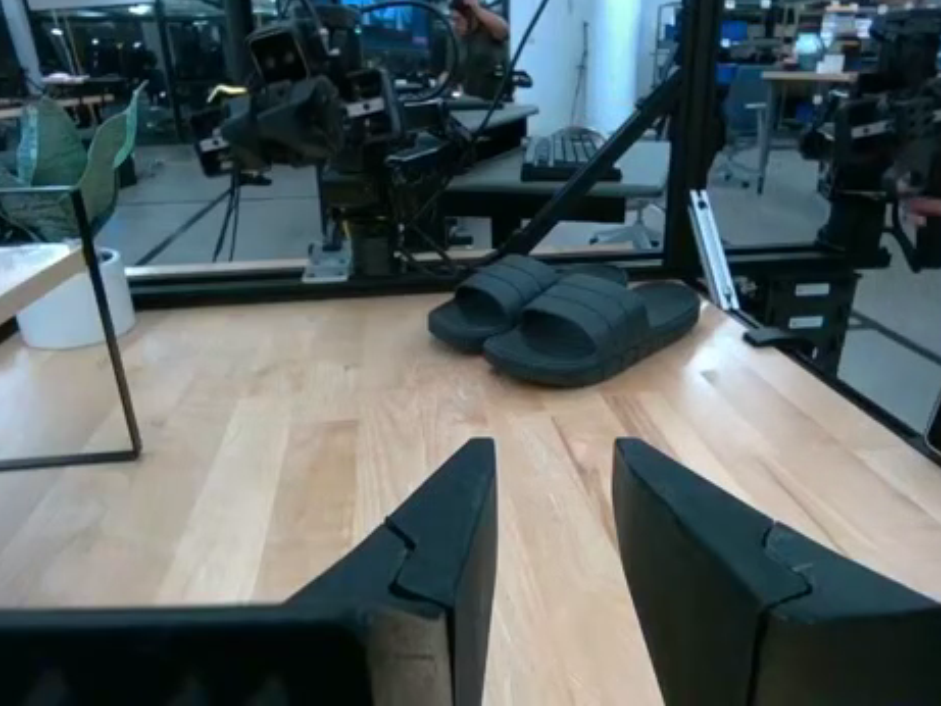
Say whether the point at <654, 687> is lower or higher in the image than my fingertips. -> lower
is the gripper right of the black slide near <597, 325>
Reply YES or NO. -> NO
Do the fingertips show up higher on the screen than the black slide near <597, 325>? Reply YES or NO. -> NO
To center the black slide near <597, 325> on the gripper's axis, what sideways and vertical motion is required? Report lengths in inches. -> right by 2.9 in, down by 4.3 in
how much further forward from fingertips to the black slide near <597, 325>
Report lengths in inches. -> roughly 16.0 in
